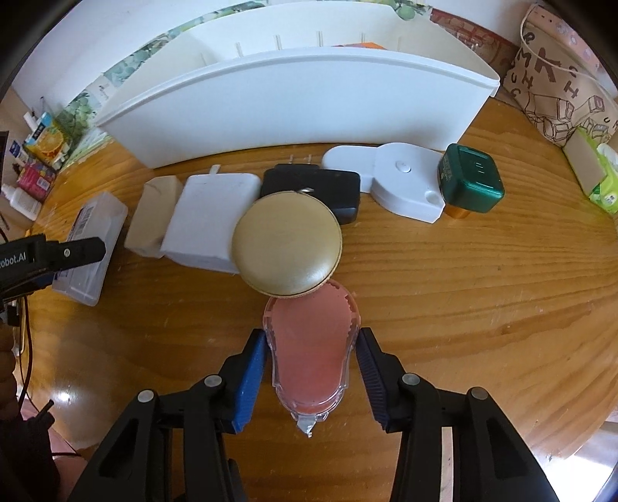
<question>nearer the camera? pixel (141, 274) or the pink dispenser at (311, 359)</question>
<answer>pink dispenser at (311, 359)</answer>
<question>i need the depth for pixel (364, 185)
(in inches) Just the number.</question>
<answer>5.8</answer>
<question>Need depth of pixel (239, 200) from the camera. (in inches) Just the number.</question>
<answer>4.9</answer>
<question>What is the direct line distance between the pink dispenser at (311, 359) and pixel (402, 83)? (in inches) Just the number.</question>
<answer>6.4</answer>
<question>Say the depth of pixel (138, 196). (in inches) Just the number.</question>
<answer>6.9</answer>
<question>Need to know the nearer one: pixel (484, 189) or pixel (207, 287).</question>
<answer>pixel (484, 189)</answer>
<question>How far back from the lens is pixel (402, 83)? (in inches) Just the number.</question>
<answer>4.0</answer>
